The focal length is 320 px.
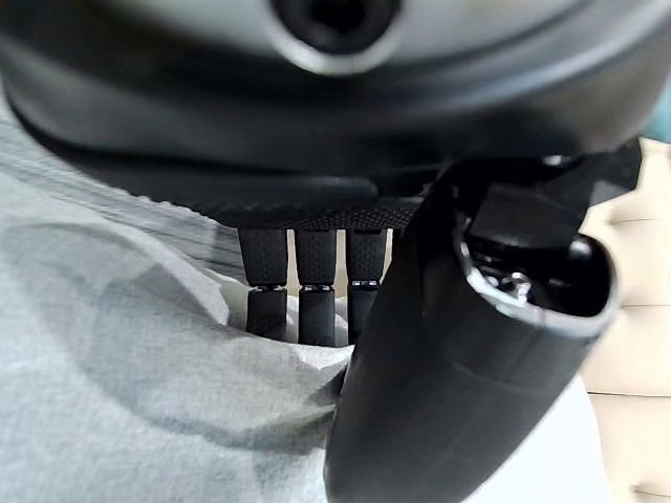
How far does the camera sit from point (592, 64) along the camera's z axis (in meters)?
0.04

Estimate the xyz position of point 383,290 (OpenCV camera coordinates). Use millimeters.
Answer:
(7, 6, 70)

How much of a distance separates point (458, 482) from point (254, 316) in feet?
0.29

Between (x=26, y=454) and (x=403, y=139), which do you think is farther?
(x=26, y=454)

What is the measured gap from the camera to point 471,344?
0.05 metres

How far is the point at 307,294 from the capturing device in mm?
137

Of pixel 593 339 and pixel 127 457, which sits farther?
pixel 127 457

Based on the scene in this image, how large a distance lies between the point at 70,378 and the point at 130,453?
28mm

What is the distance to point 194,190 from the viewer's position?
6.3 centimetres

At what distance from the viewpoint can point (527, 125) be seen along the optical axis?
49 mm

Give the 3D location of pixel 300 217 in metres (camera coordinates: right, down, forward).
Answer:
(-0.014, -0.013, 0.088)

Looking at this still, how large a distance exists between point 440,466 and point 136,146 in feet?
0.28

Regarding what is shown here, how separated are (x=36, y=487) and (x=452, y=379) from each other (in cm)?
10.3

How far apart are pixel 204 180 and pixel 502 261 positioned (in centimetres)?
5.9

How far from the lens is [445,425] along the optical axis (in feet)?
0.21

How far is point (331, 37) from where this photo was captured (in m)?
0.04

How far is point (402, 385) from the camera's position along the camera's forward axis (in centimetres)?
6.5

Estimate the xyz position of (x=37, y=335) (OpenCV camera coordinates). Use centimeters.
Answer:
(-9.4, 2.2, 9.4)

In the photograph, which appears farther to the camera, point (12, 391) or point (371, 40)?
point (12, 391)

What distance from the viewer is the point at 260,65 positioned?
4.3 cm
